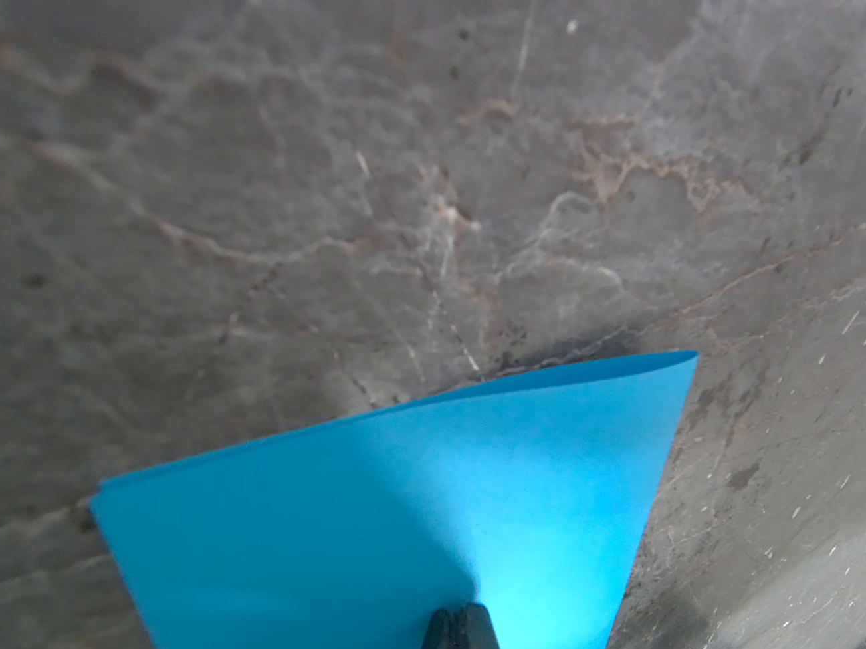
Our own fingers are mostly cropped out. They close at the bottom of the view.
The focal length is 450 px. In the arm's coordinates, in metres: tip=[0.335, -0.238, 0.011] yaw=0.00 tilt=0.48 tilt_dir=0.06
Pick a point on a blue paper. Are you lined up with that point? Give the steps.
Blue paper: at (293, 547)
Going straight down, the gripper lands at: (447, 626)
Gap right in the picture ≈ -0.027 m
Gap up in the picture ≈ 0.036 m
Picture right, in the arm's axes = (cos(yaw), sin(yaw)) = (cos(0.00), sin(0.00)) = (1.000, 0.000)
Picture up, in the arm's axes = (-sin(yaw), cos(yaw)) = (0.000, 1.000)
Move = gap right · picture right + gap up · picture up = -0.027 · (1.000, 0.000) + 0.036 · (0.000, 1.000) = (-0.027, 0.036) m
Target = tip + move = (0.335, -0.238) + (-0.027, 0.036) = (0.308, -0.202) m
Distance to move = √((-0.027)² + 0.036²) = 0.045 m
Lined up (within 0.02 m)? 0.045 ≥ 0.02, so no
